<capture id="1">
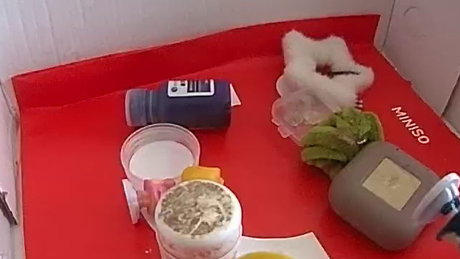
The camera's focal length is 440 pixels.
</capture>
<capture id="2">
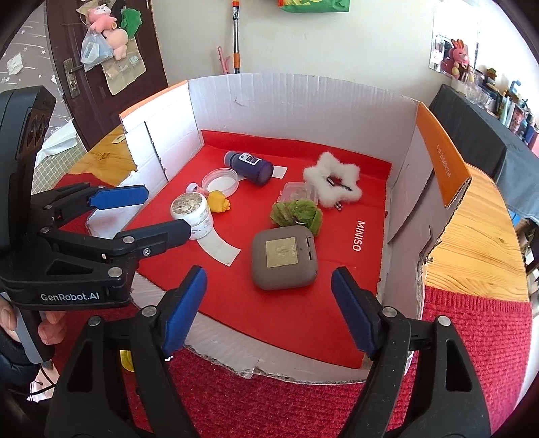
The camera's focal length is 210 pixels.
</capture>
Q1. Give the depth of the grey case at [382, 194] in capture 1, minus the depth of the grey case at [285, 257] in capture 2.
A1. 54 mm

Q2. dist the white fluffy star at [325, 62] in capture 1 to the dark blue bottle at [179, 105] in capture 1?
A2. around 108 mm

